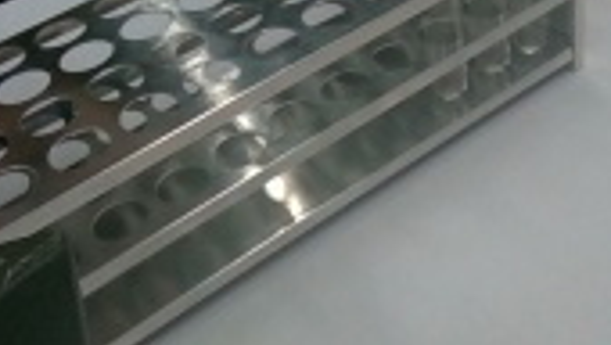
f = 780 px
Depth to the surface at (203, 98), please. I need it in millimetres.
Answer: ~253 millimetres
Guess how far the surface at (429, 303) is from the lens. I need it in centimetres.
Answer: ~26.3 centimetres
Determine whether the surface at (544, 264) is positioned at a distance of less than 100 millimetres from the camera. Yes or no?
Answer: No
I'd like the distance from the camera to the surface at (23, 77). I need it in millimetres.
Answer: ~284 millimetres
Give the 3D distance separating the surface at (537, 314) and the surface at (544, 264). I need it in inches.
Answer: ~0.9 inches
